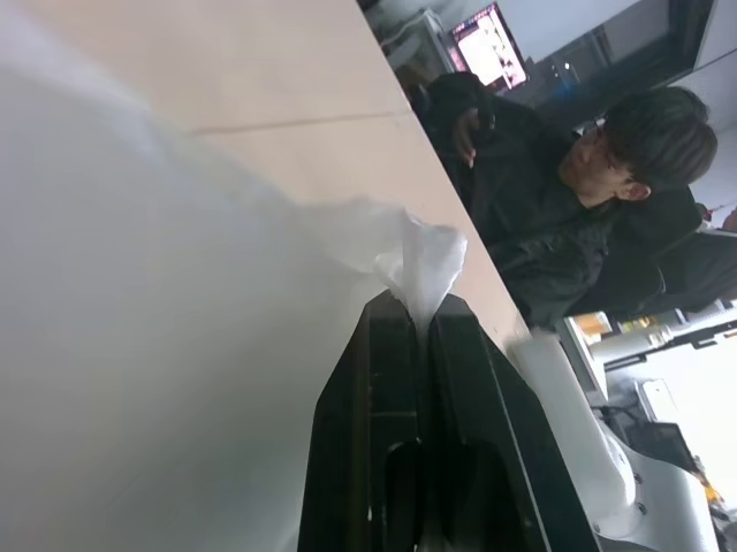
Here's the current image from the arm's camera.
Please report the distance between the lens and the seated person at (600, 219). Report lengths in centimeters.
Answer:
98.2 cm
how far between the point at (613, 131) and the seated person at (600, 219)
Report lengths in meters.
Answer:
0.185 m
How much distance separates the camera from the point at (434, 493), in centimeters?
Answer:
6.4 cm
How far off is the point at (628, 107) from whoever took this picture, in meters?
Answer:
0.889 m
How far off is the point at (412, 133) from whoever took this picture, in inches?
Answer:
23.4 in
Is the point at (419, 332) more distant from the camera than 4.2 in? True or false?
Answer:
False
